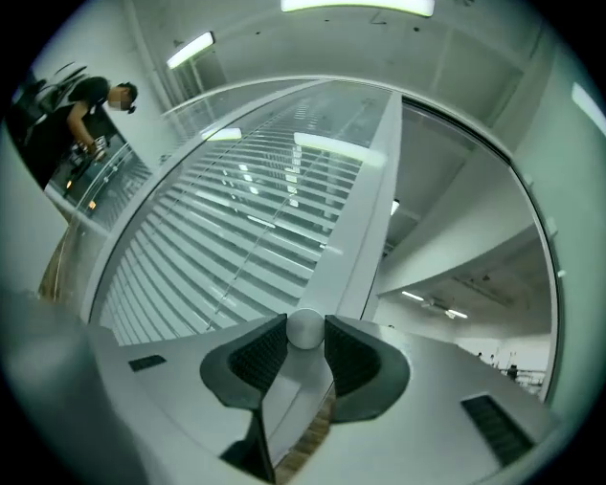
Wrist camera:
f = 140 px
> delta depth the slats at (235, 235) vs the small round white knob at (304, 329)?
6.6 cm.
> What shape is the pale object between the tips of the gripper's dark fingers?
Round
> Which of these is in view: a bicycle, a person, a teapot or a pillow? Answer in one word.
Person
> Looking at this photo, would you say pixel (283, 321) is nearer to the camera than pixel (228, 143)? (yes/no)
Yes.
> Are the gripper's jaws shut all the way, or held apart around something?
Held apart around a knob
